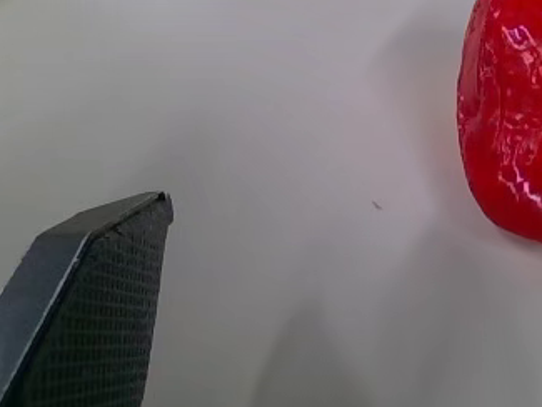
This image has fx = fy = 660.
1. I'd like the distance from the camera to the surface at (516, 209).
Roughly 14.5 centimeters
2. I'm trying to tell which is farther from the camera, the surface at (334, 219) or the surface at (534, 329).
The surface at (334, 219)
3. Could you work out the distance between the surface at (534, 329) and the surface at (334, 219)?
Roughly 5.0 centimeters
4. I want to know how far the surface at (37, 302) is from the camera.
Roughly 6.8 centimeters
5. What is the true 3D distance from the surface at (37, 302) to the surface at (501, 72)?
Roughly 11.3 centimeters
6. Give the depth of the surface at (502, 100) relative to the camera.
Roughly 14.4 centimeters
